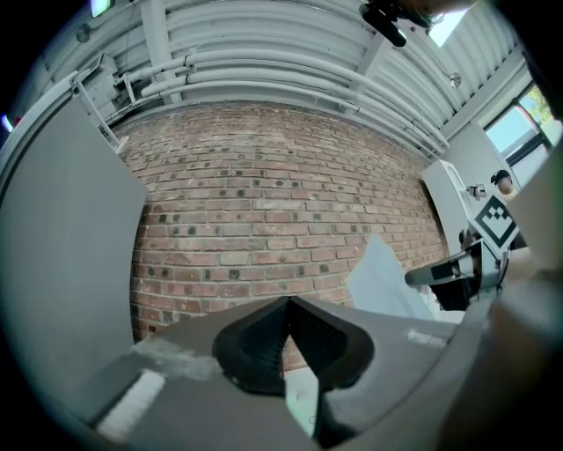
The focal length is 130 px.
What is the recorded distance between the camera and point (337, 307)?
0.266ft

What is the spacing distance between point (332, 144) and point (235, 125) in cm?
68.9

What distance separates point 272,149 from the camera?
699mm

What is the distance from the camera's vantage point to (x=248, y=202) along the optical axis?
0.56 meters

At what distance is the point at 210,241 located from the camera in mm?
481

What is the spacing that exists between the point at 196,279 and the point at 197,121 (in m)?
1.04

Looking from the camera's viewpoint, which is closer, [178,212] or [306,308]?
[306,308]

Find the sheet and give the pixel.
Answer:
(379,284)

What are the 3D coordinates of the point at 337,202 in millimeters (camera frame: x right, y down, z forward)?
(273, -132, 651)

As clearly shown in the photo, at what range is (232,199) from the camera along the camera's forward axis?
1.826 feet

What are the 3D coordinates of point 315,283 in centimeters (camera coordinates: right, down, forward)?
(12.4, 22.3, 50.1)

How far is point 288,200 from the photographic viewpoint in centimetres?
60.3

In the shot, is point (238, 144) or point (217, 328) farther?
point (238, 144)

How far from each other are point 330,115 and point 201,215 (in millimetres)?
1379

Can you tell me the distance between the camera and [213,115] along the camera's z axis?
0.75 m

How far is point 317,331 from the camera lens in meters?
0.07

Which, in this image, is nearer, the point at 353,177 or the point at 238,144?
the point at 238,144

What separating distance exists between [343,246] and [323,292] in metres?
0.23
